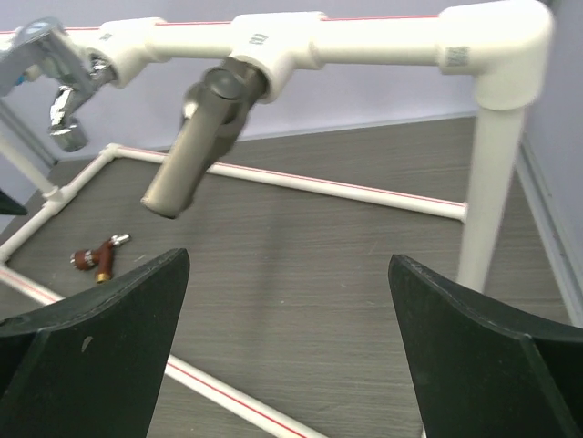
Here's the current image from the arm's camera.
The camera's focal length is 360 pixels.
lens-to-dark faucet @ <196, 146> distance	5 in
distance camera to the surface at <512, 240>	20 in
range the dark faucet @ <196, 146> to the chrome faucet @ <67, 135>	7 in
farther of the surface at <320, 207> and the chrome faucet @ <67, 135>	the surface at <320, 207>
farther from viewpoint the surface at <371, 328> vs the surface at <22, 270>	the surface at <22, 270>
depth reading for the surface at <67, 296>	26 in
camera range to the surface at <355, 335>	19 in
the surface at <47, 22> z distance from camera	9 in
